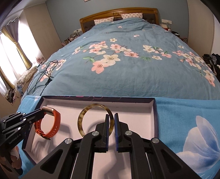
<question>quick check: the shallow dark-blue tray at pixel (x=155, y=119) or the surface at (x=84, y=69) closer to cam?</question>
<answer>The shallow dark-blue tray at pixel (x=155, y=119) is closer.</answer>
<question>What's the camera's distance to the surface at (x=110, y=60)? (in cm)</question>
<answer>It's about 39.9 centimeters away.</answer>
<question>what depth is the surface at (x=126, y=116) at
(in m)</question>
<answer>Somewhere near 0.150 meters.</answer>
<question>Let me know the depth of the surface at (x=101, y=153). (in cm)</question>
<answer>Roughly 11.4 centimeters from the viewpoint.</answer>
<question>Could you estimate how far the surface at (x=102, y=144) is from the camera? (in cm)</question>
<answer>Somewhere near 6.2 centimeters.</answer>
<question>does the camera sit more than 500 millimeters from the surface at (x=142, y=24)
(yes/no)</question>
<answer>yes</answer>
